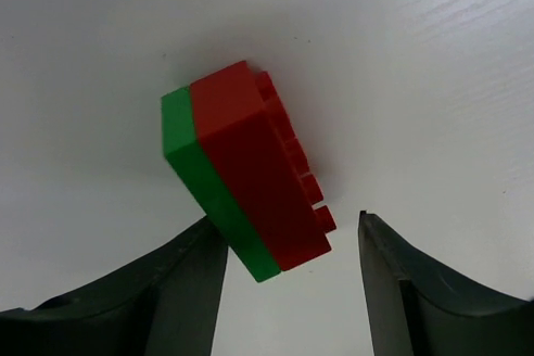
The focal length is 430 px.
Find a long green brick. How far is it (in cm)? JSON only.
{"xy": [182, 152], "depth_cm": 11.1}
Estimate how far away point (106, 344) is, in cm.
6.3
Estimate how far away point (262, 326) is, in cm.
24.3
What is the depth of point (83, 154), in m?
0.15
